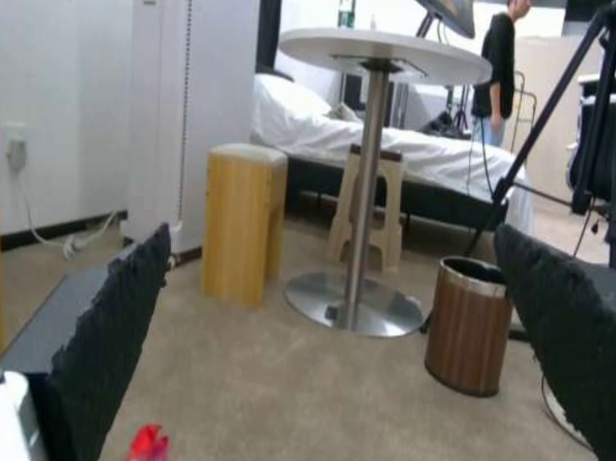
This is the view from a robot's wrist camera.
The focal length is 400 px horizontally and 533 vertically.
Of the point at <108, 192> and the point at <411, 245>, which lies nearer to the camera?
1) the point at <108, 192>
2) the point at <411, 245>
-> 1)
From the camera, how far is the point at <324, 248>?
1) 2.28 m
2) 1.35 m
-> 1)
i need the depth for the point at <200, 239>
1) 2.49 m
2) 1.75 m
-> 2)
